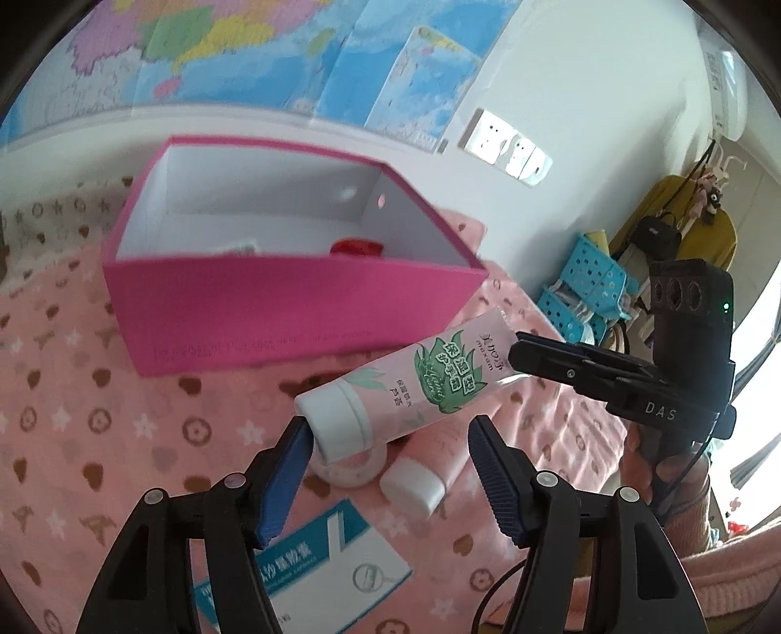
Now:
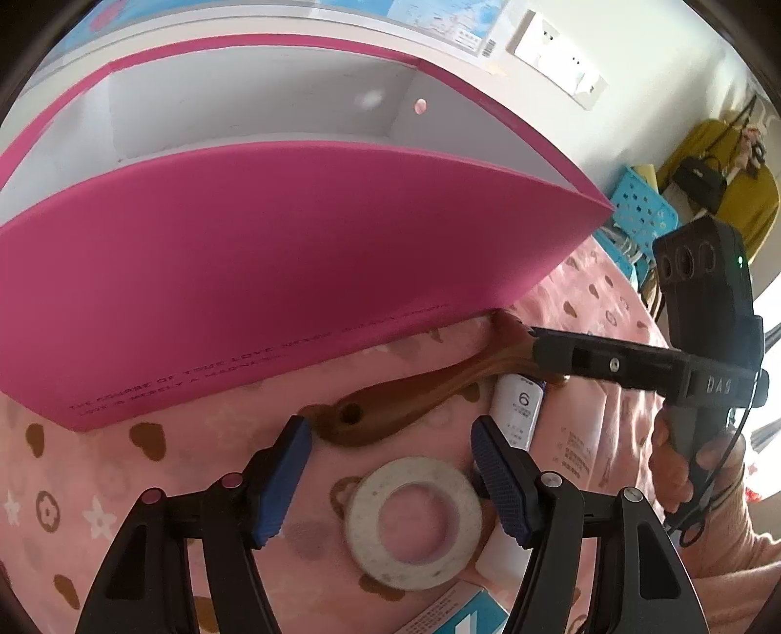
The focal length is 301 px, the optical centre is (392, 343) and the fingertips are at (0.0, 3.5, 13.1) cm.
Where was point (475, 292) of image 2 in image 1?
[397, 332]
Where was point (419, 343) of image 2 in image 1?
[356, 359]
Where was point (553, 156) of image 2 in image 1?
[459, 243]
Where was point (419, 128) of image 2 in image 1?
[380, 217]
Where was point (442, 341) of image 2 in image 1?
[372, 359]
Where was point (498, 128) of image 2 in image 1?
[428, 224]
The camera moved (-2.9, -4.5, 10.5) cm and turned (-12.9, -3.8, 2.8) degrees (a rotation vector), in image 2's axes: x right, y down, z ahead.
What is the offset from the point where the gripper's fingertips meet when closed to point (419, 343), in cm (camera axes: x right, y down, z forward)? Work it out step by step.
In image 1: (356, 359)
Lens distortion: small
With the camera's turn undone = (356, 359) rotated by (12.9, 3.8, -2.8) degrees = (375, 292)
Disparity in y = 292 - 343 = -51 px
Pixels from centre = 292 - 343 = -51 px
Depth = (focal length × move down - pixels from centre × move ahead) / disparity = (301 × (-4.5) - (-51) × 10.5) / (-51) = (-1354.5 - (-535.5)) / (-51) = -819 / (-51) = 16.1 cm
Right of the camera = (x - centre x) × depth / focal length = (419 - 392) × 16.1 / 301 = 1.4 cm
Down from the camera = (y - centre y) × depth / focal length = (343 - 343) × 16.1 / 301 = 0.0 cm
Offset = (right, down, depth) - fingertips = (1.4, 0.0, 16.1) - (0.0, 3.5, 13.1) = (1.4, -3.5, 3.0) cm
Between the fingers? no
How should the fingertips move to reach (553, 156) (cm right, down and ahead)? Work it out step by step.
In image 1: (459, 243)
Lens distortion: too large to triangulate
Depth ≈ 14.8 cm
Right of the camera ≈ 10.5 cm
Down from the camera ≈ -12.2 cm
Offset = (right, down, depth) - fingertips = (10.5, -12.2, 14.8) - (0.0, 3.5, 13.1) = (10.5, -15.7, 1.7) cm
Between the fingers? no
